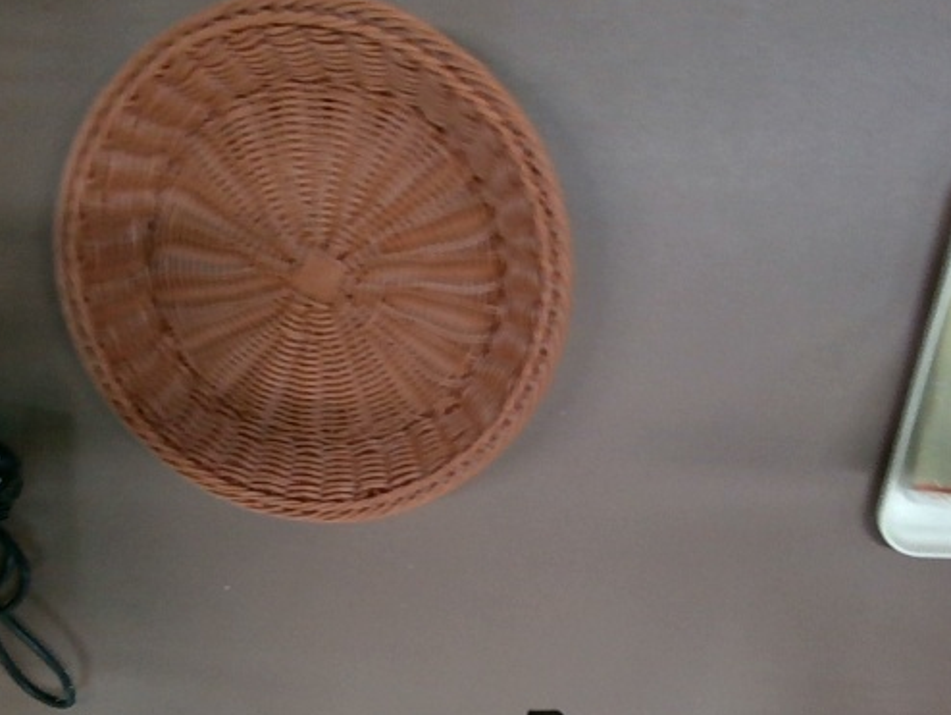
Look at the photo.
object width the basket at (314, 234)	290 mm.
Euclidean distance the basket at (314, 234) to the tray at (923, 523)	457 mm.
